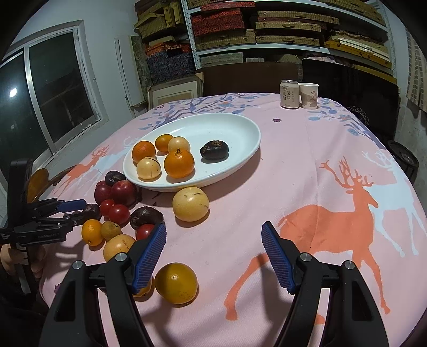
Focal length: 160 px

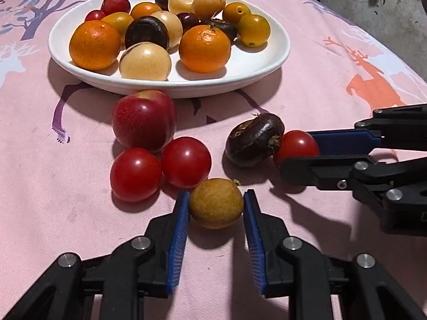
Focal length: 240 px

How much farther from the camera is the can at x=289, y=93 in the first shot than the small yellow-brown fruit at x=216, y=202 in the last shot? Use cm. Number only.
30.8

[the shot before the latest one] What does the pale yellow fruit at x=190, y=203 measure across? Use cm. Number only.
4.2

